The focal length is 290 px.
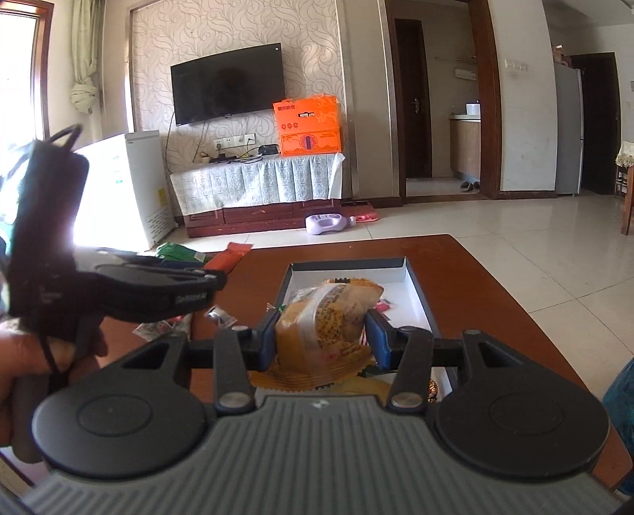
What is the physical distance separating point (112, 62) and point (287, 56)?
1.822 m

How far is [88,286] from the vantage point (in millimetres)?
110

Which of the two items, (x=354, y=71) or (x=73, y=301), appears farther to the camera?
(x=354, y=71)

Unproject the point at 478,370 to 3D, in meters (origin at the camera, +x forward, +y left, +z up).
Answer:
(0.066, -0.042, -0.034)

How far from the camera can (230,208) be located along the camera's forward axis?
2091 mm

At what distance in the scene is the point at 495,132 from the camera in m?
2.288

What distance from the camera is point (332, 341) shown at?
0.379 ft

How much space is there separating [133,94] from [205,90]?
2.711 feet

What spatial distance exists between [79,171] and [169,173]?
267.9 centimetres

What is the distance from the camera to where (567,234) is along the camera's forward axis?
1.606 meters

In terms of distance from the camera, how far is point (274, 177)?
1.978 m

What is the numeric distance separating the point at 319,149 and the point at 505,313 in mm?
1787

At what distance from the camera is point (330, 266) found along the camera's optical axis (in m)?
0.436

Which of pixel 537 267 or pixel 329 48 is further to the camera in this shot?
pixel 329 48

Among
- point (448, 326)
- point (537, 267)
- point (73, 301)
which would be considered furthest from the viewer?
point (537, 267)

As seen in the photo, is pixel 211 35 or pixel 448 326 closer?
pixel 448 326

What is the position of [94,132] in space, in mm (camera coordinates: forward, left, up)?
(2170, 2324, 1141)

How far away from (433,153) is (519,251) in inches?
97.40

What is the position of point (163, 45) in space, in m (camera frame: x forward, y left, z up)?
(1.931, 1.445, 1.816)

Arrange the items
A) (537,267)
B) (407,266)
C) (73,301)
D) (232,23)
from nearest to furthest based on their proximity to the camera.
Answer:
(73,301)
(407,266)
(537,267)
(232,23)

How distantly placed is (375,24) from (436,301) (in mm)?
2454

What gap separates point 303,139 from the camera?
191.0 cm

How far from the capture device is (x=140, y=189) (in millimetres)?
1872
